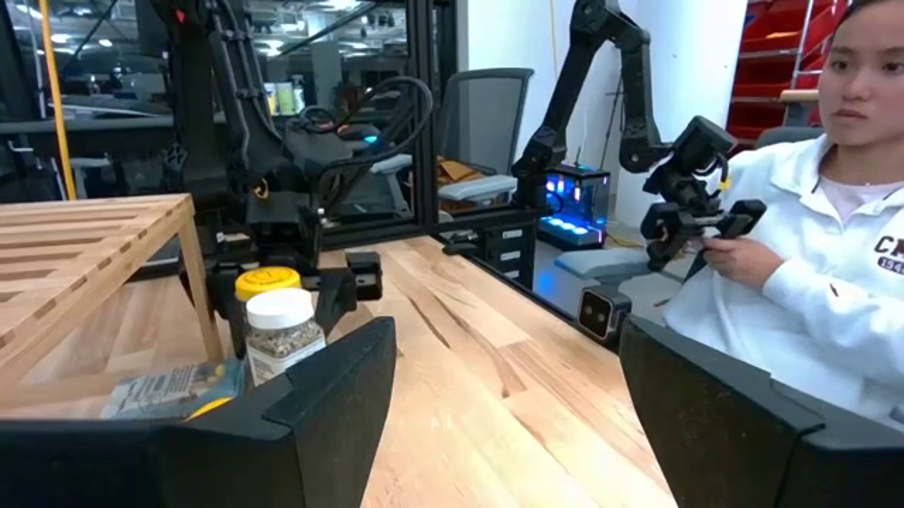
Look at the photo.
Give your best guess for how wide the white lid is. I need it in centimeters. 4.2 centimetres
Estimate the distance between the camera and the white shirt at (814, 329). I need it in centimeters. 48.9 centimetres
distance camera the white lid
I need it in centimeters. 31.4 centimetres
